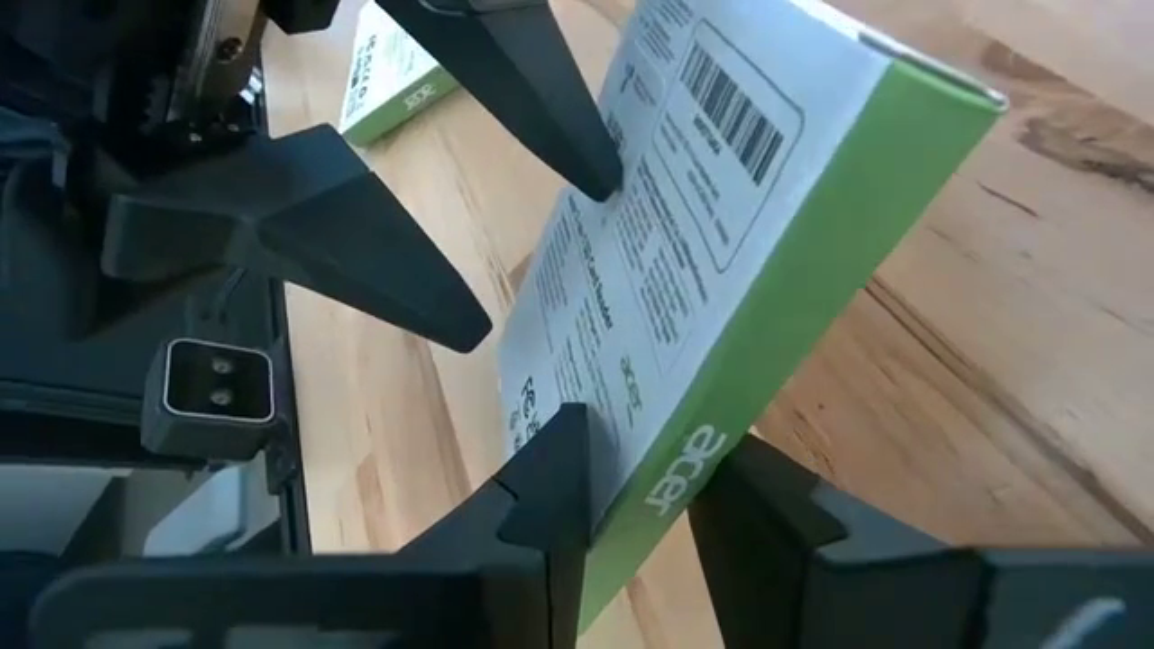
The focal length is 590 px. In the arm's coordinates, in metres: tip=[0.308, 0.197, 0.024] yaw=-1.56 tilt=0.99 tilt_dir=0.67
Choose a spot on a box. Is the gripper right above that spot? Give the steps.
Box: at (722, 271)
Where the gripper would land: (646, 429)
Gap right in the picture ≈ 0.033 m
Gap up in the picture ≈ 0.012 m
Picture right, in the arm's axes = (cos(yaw), sin(yaw)) = (cos(-1.56), sin(-1.56)) = (0.011, -1.000)
Picture up, in the arm's axes = (-sin(yaw), cos(yaw)) = (1.000, 0.011)
Move = gap right × picture right + gap up × picture up = 0.033 × (0.011, -1.000) + 0.012 × (1.000, 0.011) = (0.012, -0.033) m
Goal = tip + move = (0.308, 0.197) + (0.012, -0.033) = (0.320, 0.164) m
Length of the move = √(0.012² + (-0.033)²) = 0.035 m
Lined up (within 0.02 m)? 0.035 ≥ 0.02, so no
